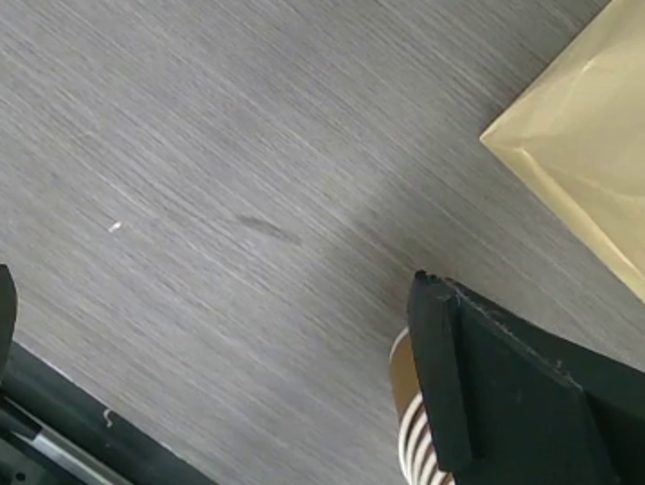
Query: What's the z-distance of the surface at (563, 322) from the camera?
A) 83.8 cm
B) 44.7 cm
Result: B)
Query: Check: the surface at (4, 347) nearer than 28 cm to camera?
A) No
B) Yes
Result: B)
Query: What's the depth of the surface at (471, 158) in this frame?
A) 321.8 cm
B) 162.0 cm
C) 81.5 cm
D) 41.1 cm
Result: D)
